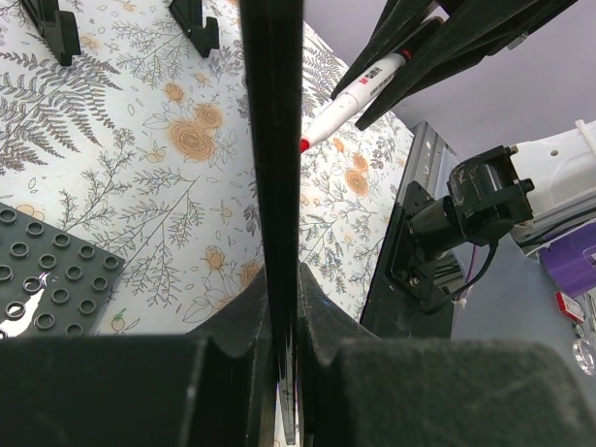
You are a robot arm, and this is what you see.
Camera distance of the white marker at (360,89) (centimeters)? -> roughly 14.0 centimeters
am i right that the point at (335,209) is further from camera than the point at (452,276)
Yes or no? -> no
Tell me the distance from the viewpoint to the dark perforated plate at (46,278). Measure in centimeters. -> roughly 22.1 centimeters
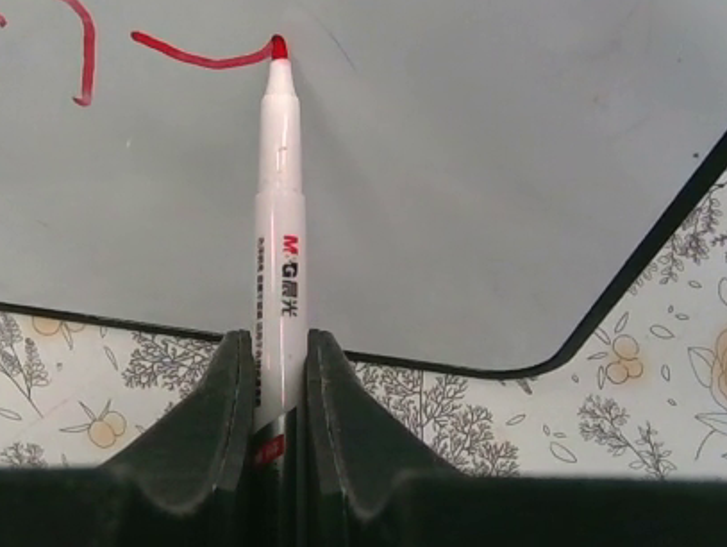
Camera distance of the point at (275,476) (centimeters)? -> roughly 9.3 centimeters
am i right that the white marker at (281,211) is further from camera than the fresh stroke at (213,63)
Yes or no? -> no
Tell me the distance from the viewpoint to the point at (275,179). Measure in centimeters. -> roughly 13.2 centimeters
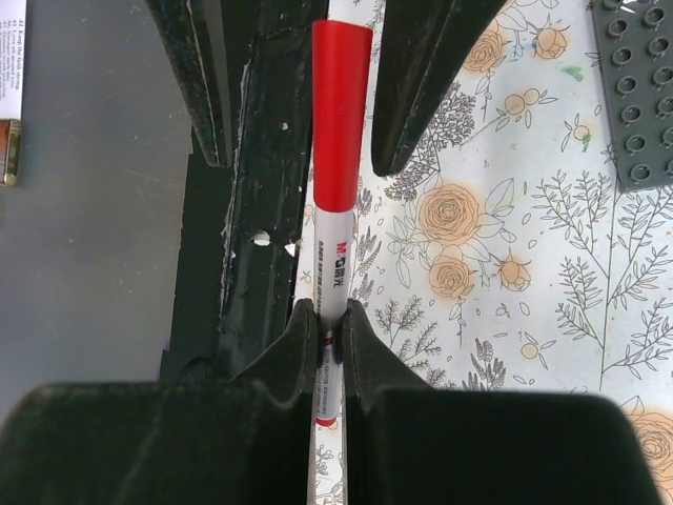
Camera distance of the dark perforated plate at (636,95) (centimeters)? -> roughly 22.0 centimeters
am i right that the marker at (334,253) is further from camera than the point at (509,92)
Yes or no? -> no
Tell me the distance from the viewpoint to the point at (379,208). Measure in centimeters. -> roughly 29.1 centimeters
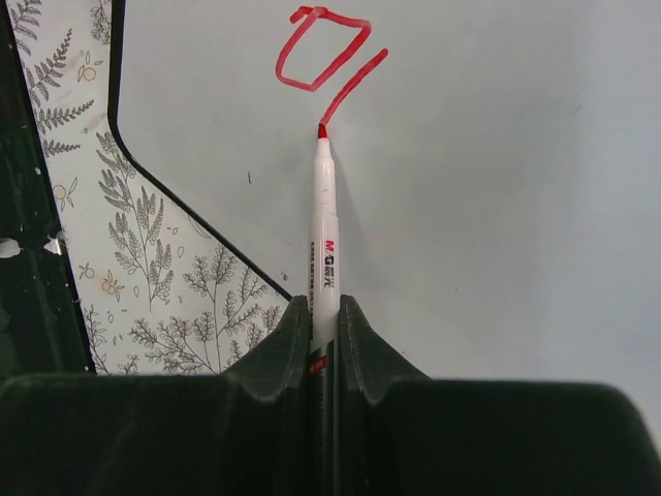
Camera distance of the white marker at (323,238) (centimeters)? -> roughly 12.6 centimeters
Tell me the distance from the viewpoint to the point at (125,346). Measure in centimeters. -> roughly 25.1 centimeters
